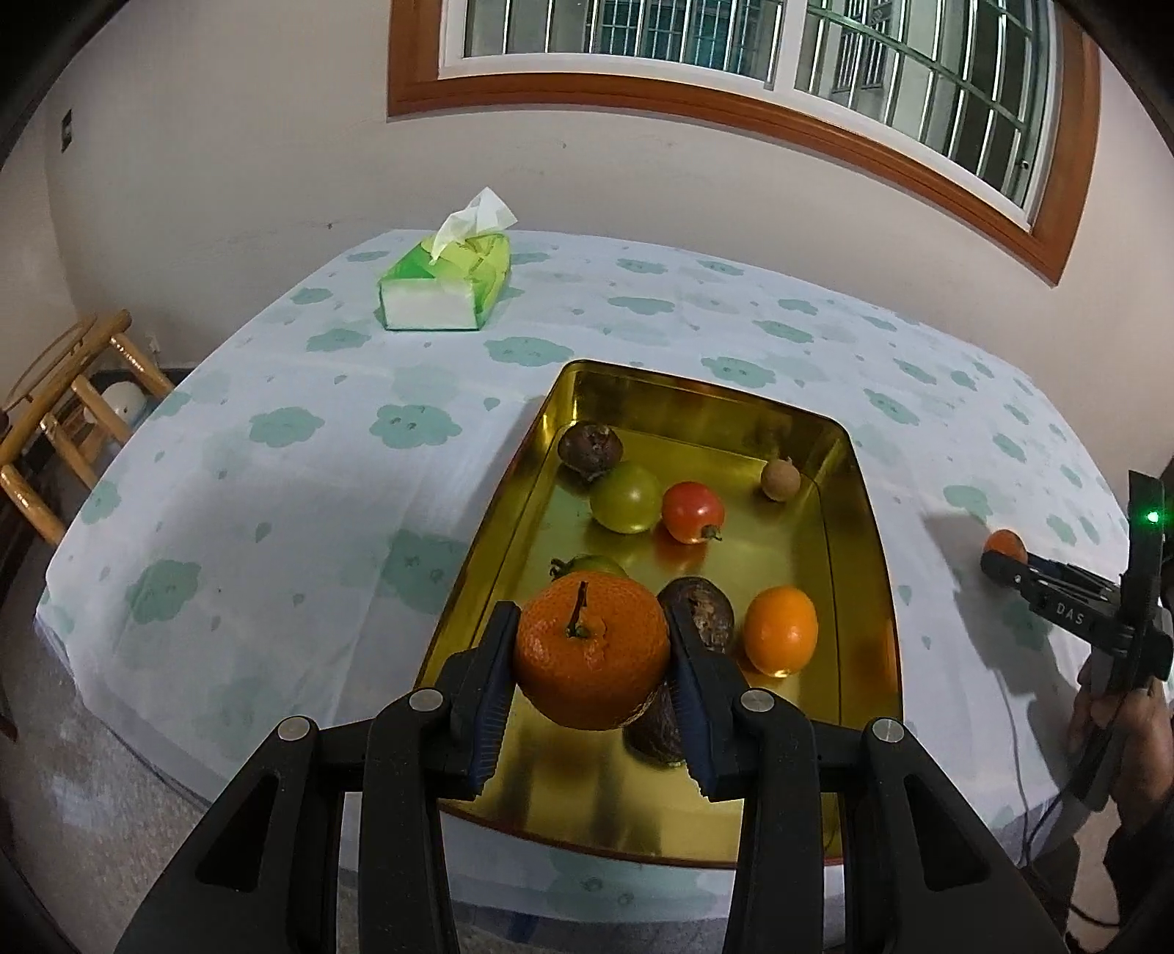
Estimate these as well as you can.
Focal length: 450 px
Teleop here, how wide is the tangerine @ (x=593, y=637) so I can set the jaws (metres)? Approx. 0.03 m
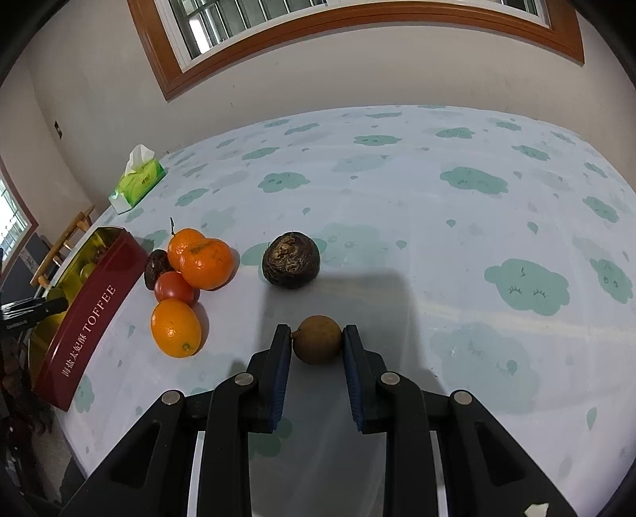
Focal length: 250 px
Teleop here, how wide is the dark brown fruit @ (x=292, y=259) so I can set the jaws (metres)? Approx. 0.04 m
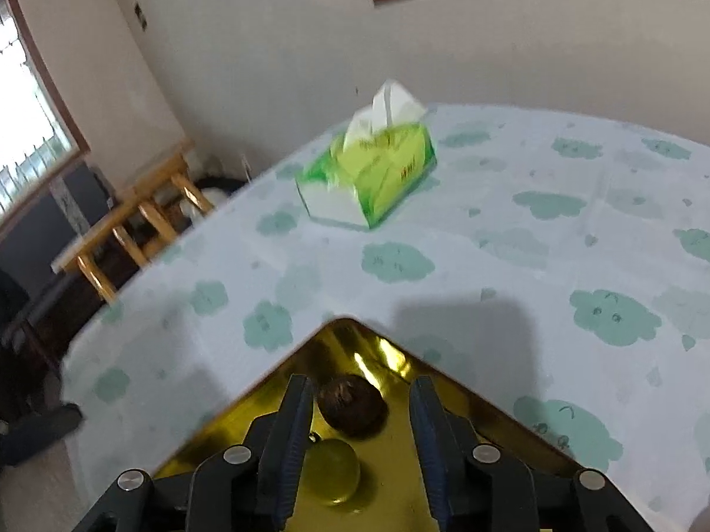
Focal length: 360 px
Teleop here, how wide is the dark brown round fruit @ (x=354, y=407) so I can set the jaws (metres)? Approx. 0.03 m
